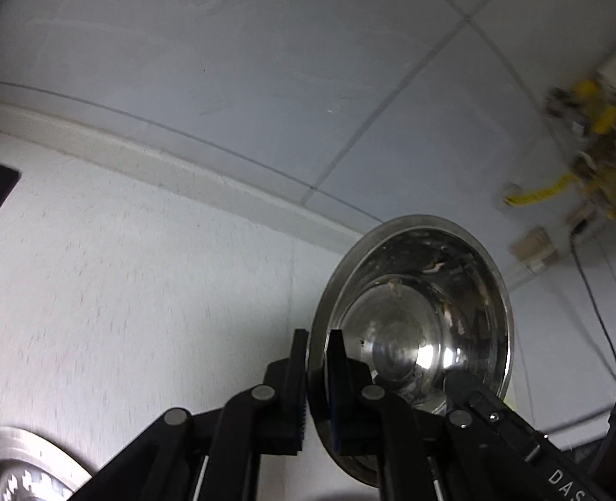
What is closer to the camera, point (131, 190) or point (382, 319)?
point (382, 319)

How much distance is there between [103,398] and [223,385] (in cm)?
13.2

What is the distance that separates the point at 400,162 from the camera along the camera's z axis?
1.135 feet

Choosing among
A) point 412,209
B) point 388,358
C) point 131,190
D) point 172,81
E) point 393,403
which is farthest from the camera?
point 412,209

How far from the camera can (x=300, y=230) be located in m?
0.434

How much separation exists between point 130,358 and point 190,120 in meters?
0.276

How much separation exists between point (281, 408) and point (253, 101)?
305 mm

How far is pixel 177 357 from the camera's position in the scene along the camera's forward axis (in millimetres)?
263

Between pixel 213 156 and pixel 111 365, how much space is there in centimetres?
27.6

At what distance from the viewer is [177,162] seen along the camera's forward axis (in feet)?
1.112

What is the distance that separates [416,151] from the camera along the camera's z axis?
1.079 ft

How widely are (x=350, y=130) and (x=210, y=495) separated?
0.341 metres

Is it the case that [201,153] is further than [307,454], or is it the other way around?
[201,153]

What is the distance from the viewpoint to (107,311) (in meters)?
0.245

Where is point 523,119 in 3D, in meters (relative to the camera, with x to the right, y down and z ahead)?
(0.274, -0.173, 0.261)

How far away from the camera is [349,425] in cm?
7.0

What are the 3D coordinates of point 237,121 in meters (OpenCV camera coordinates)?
(-0.084, -0.152, 0.307)

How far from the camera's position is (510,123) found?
0.272 m

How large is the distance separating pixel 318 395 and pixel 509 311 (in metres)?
0.127

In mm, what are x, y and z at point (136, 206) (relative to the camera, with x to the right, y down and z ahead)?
(-226, -59, 325)

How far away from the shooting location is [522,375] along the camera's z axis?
488 mm

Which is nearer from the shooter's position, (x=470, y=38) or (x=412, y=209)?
(x=470, y=38)

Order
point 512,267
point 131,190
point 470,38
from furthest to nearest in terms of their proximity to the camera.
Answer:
point 512,267 > point 131,190 > point 470,38
